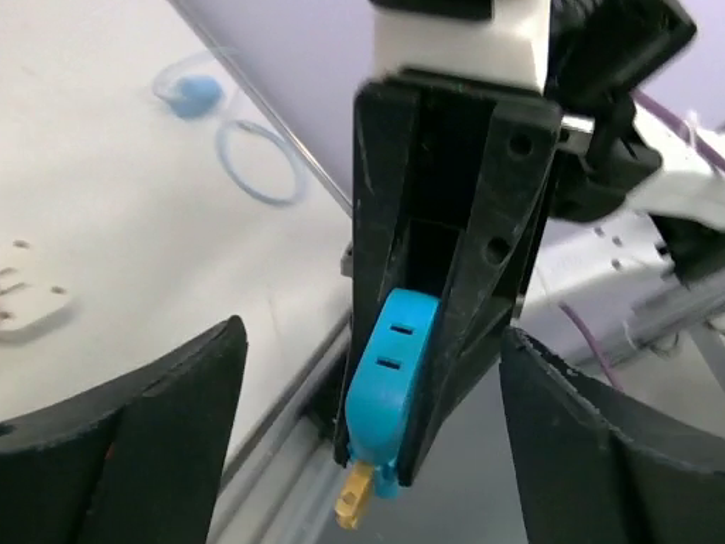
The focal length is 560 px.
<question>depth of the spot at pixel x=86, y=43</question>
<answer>Estimated at 0.587 meters.</answer>
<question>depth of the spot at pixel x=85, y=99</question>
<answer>Estimated at 0.545 meters.</answer>
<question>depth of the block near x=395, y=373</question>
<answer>Estimated at 0.172 meters.</answer>
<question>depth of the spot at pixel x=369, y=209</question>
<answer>Estimated at 0.181 meters.</answer>
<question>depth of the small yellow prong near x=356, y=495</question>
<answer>Estimated at 0.175 meters.</answer>
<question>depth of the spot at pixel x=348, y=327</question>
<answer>Estimated at 0.638 meters.</answer>
